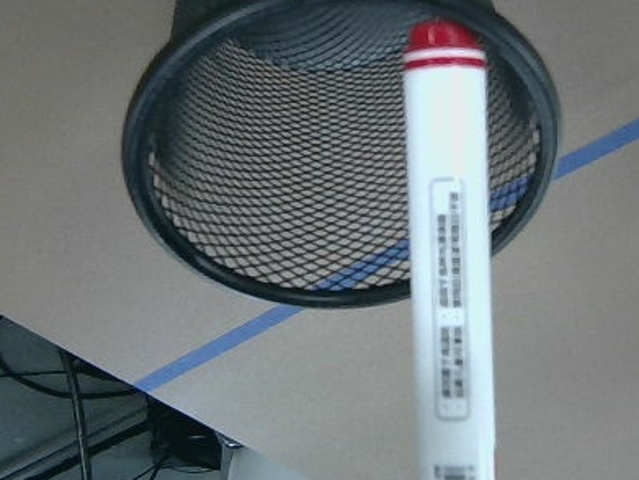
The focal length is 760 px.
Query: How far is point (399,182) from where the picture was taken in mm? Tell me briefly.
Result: 224 mm, roughly.
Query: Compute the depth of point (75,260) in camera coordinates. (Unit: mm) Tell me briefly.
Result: About 337 mm.
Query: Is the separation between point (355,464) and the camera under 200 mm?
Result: No
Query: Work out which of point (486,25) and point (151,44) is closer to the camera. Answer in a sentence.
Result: Point (486,25) is nearer.
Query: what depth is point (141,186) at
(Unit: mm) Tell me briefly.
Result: Around 168 mm.
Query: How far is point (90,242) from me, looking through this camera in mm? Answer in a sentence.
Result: Its depth is about 330 mm.
